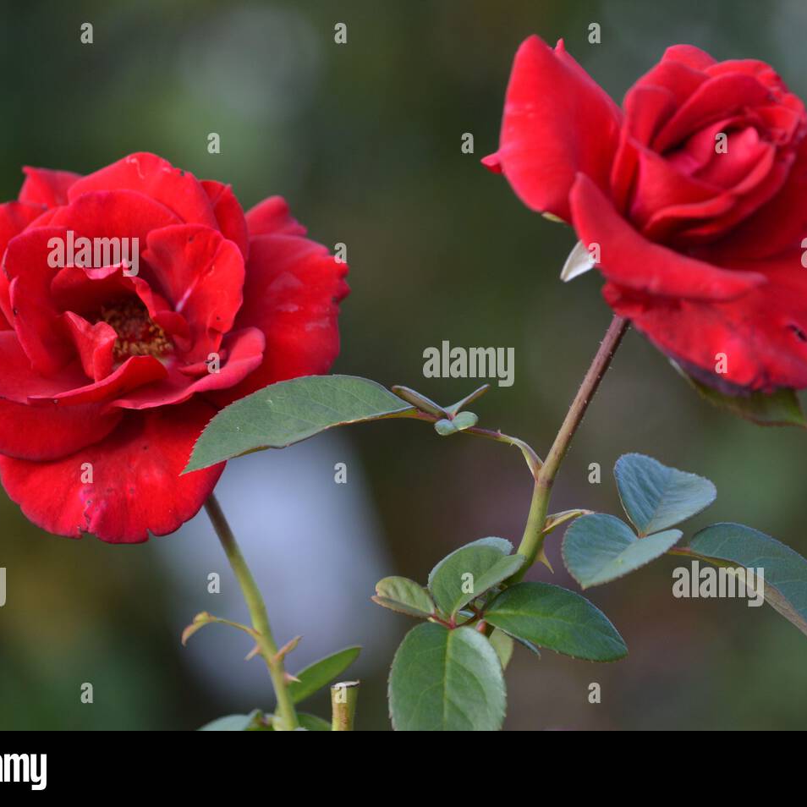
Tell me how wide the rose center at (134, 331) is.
0.5 inches
